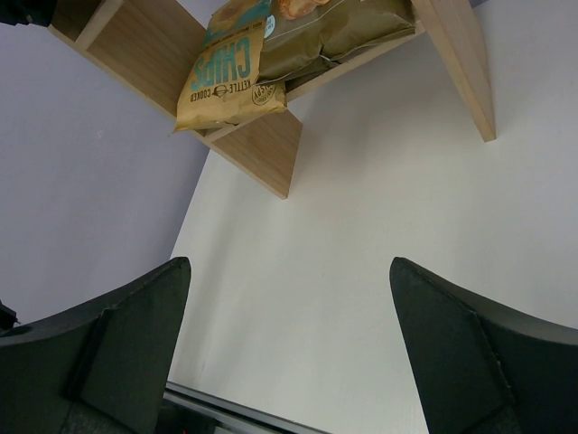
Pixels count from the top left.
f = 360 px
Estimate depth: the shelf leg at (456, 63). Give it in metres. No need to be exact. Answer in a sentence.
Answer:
The camera's distance to the shelf leg at (456, 63) comes out to 0.39 meters.
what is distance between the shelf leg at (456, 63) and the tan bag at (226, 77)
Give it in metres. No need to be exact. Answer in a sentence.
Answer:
The segment joining the shelf leg at (456, 63) and the tan bag at (226, 77) has a length of 0.29 meters.
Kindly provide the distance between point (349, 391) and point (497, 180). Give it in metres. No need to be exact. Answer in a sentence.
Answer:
The direct distance between point (349, 391) and point (497, 180) works out to 0.33 meters.
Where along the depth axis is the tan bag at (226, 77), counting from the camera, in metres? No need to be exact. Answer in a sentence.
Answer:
From the lens, the tan bag at (226, 77) is about 0.49 meters away.
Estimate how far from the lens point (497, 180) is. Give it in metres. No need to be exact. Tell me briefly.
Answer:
Point (497, 180) lies at roughly 0.45 meters from the camera.
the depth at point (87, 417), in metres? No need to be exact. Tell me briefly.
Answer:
The camera's distance to point (87, 417) comes out to 0.08 meters.
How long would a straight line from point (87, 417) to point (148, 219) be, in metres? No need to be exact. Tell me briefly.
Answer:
As the crow flies, point (87, 417) to point (148, 219) is 0.96 meters.
